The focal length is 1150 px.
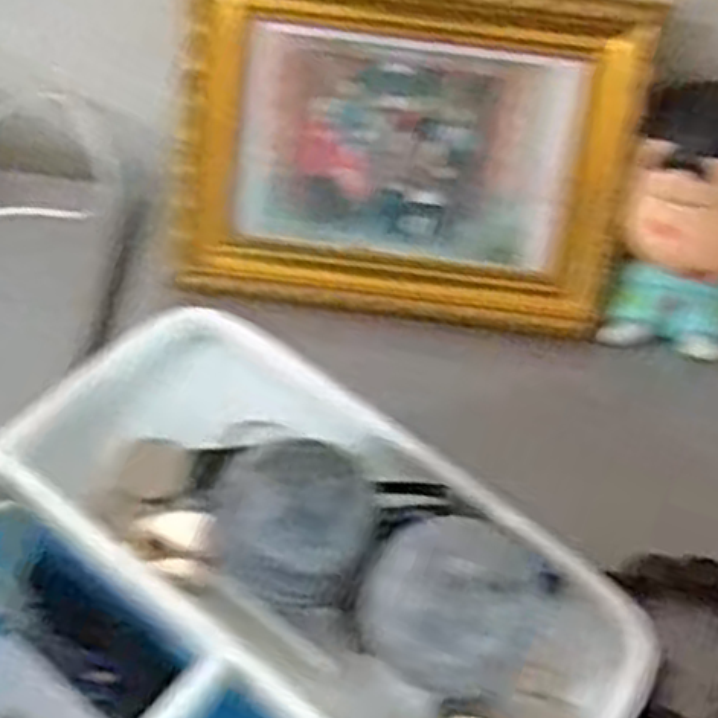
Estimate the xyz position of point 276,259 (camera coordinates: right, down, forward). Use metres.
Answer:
(-0.039, -0.047, 0.541)

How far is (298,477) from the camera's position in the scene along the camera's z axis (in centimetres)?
33.4

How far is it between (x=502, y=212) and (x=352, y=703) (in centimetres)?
25.1

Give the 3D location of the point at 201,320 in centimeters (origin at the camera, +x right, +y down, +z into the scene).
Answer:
(-5.6, -1.4, 41.1)

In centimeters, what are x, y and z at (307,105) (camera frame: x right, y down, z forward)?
(-2.3, -11.5, 51.6)

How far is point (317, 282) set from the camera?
0.546 meters

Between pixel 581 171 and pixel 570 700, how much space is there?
0.840 feet

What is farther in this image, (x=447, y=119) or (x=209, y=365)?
(x=447, y=119)

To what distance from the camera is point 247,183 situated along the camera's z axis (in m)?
0.528

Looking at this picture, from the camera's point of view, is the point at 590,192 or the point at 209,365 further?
the point at 590,192

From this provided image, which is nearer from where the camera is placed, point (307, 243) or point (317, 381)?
point (317, 381)

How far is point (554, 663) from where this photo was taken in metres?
0.354

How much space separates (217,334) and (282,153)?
14.4cm

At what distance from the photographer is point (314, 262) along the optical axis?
0.543 metres

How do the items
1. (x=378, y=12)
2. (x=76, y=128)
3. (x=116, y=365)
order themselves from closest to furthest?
(x=116, y=365) < (x=378, y=12) < (x=76, y=128)

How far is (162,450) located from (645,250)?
0.819ft

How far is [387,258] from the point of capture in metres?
0.543

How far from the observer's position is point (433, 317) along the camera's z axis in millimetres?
550

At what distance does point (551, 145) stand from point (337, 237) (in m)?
0.107

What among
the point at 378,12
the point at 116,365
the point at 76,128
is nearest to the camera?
the point at 116,365

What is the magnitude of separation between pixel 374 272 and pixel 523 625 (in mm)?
255

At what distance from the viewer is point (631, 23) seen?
488 millimetres

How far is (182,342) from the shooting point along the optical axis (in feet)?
1.327
